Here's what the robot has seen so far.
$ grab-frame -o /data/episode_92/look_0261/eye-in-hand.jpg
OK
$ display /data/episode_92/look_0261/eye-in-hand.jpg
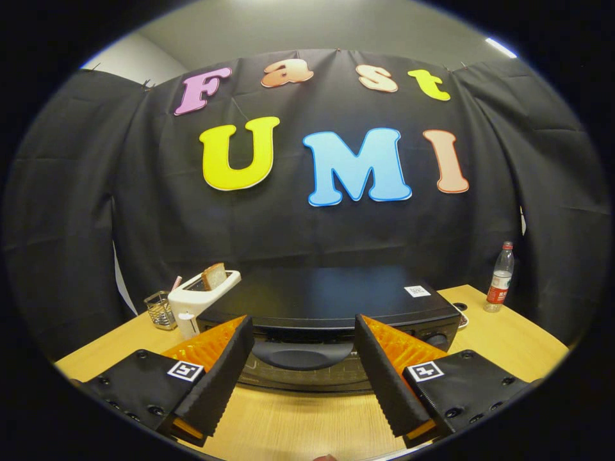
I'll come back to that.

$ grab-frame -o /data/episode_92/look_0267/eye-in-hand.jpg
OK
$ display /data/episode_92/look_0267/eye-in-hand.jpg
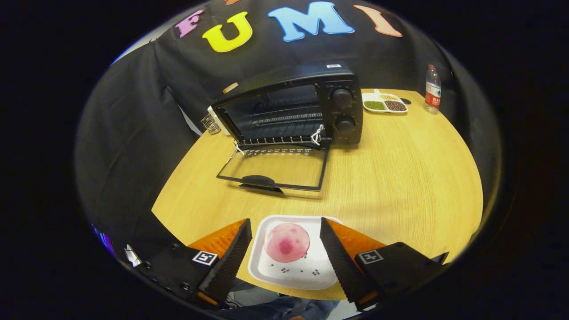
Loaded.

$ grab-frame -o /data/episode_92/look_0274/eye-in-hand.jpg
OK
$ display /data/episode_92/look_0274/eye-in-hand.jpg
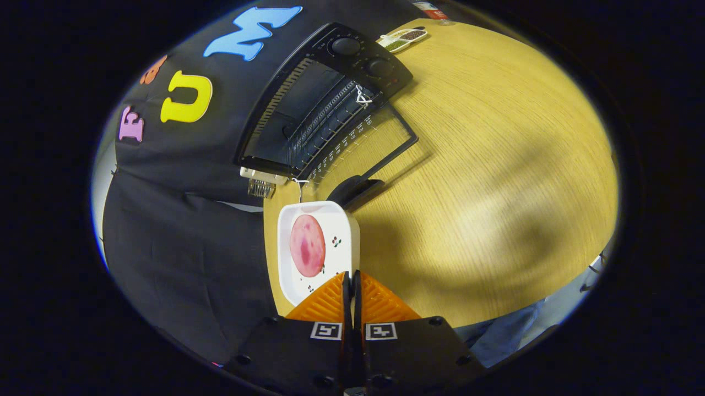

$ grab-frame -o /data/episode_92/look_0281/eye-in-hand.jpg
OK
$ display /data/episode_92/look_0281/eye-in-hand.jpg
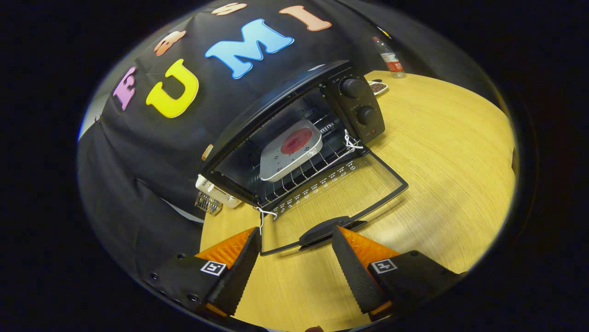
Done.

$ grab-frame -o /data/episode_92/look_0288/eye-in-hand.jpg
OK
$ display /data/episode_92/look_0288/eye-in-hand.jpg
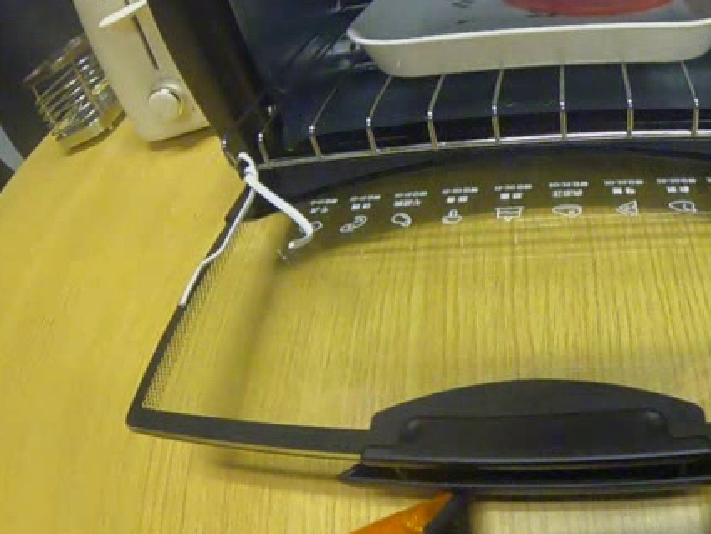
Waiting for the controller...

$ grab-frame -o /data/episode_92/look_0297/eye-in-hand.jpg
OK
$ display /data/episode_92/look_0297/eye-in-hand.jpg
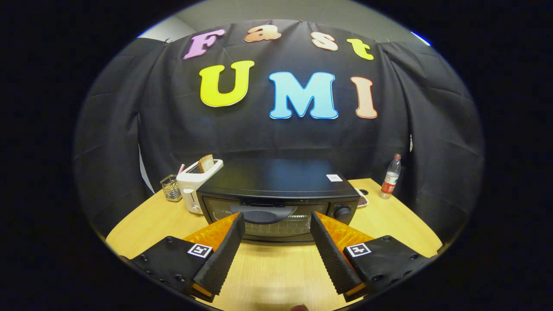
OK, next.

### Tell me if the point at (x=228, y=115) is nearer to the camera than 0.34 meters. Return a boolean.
False

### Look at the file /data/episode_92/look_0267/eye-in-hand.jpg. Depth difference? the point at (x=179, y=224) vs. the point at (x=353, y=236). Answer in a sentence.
The extra depth of the point at (x=179, y=224) over the point at (x=353, y=236) is 0.181 meters.

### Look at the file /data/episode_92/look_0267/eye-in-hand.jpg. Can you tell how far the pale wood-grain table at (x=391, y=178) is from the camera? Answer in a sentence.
Measured from the camera, the pale wood-grain table at (x=391, y=178) is 0.215 meters away.

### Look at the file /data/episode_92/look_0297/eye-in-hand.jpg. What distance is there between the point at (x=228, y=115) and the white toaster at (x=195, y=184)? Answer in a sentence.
The point at (x=228, y=115) and the white toaster at (x=195, y=184) sit about 0.485 meters from each other.

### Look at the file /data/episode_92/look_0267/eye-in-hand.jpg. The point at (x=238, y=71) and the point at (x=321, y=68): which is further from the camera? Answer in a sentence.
Looking at the point at (x=238, y=71) and the point at (x=321, y=68), the one further back is the point at (x=238, y=71).

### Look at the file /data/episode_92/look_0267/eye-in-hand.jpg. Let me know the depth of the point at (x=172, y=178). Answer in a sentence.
Seen from the camera, the point at (x=172, y=178) lies at a depth of 0.459 meters.

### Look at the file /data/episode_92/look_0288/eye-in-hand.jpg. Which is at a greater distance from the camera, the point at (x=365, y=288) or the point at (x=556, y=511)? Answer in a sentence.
Between the point at (x=365, y=288) and the point at (x=556, y=511), the object deeper in the scene is the point at (x=365, y=288).

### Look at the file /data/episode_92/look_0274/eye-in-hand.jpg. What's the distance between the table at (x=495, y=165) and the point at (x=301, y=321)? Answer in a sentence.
Measured in 3D, the distance from the table at (x=495, y=165) to the point at (x=301, y=321) is 0.217 meters.

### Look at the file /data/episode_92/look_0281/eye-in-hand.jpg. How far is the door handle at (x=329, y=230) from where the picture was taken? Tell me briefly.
The door handle at (x=329, y=230) sits 0.164 meters from the camera.

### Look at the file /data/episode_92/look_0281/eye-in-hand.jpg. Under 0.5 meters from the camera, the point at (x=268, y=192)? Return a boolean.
True

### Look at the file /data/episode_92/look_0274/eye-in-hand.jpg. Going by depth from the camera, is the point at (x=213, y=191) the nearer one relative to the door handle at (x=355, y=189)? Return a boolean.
False

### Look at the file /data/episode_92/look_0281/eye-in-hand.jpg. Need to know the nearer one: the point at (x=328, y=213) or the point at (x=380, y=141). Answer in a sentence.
Between the point at (x=328, y=213) and the point at (x=380, y=141), the lens is nearest to the point at (x=328, y=213).

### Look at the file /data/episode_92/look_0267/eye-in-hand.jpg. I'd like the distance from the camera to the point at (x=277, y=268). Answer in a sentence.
From the lens, the point at (x=277, y=268) is about 0.162 meters away.

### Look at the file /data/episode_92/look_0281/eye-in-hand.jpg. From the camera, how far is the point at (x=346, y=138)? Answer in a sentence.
The point at (x=346, y=138) appears at a camera distance of 0.240 meters.

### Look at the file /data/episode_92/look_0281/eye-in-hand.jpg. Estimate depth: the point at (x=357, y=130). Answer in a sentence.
The point at (x=357, y=130) has a depth from the camera of 0.236 meters.

